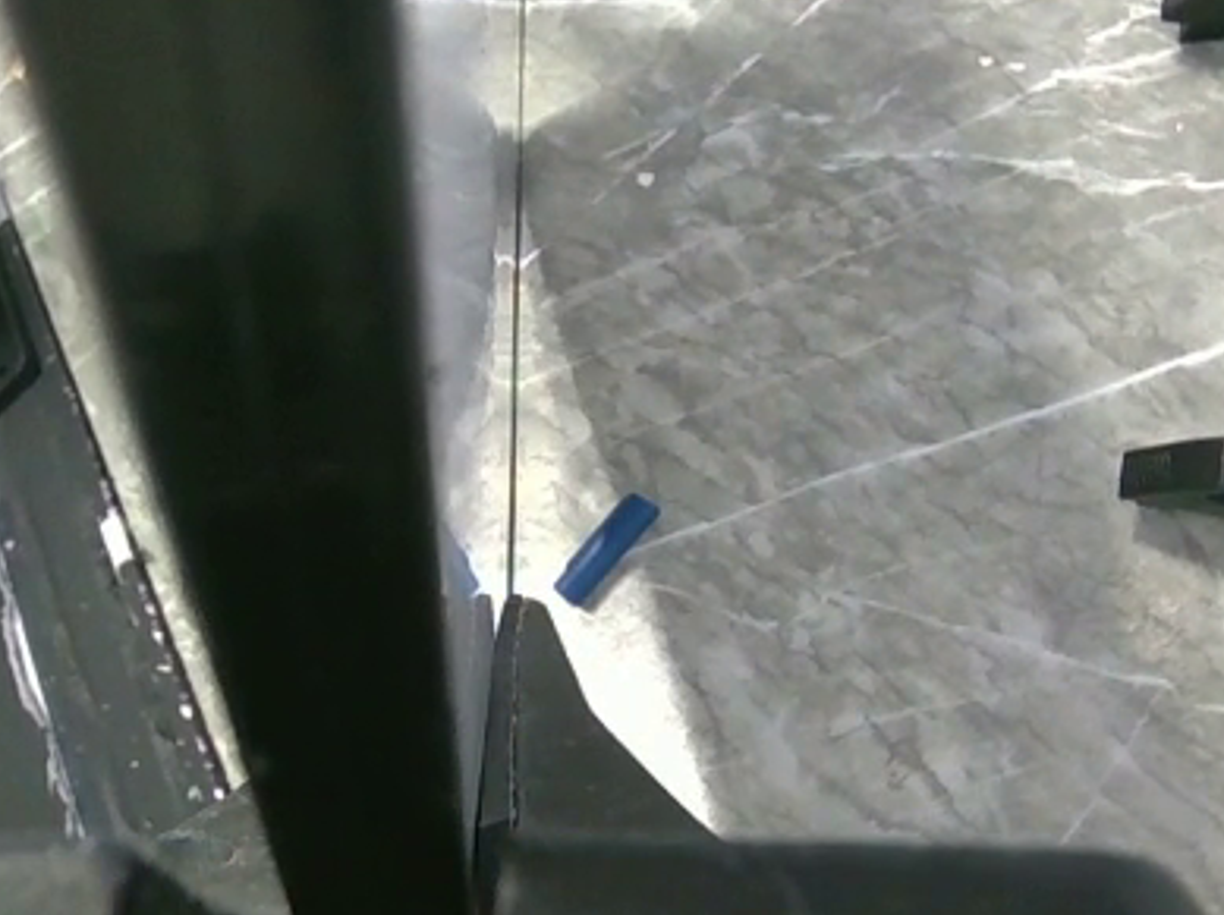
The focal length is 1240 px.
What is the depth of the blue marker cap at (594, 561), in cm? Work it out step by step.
Real size ≈ 4.2 cm
Edges: (564, 598), (646, 499)
Apparent size = sqrt((646 - 564)^2 + (598 - 499)^2) = 129 px
Distance = focal length * real size / apparent size = 1240 * 4.2 / 129 = 40.4 cm
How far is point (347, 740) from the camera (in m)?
0.063
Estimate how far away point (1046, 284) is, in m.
0.364
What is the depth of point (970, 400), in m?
0.363
